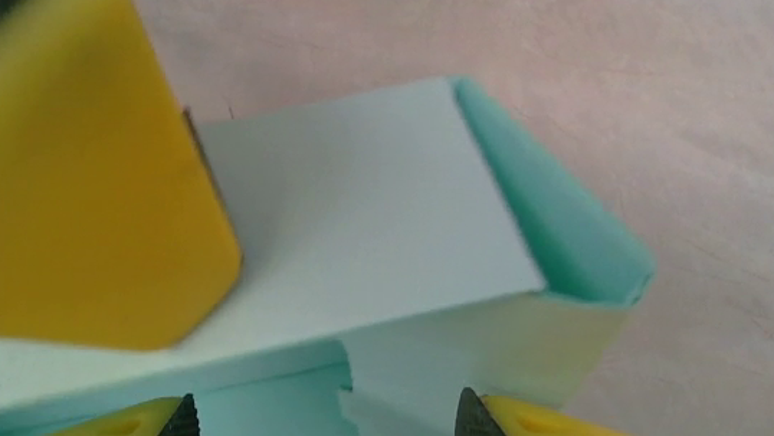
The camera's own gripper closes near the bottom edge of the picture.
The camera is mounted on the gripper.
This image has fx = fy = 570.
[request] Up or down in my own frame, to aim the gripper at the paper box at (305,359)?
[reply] down
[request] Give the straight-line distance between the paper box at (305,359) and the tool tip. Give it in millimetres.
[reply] 74 millimetres
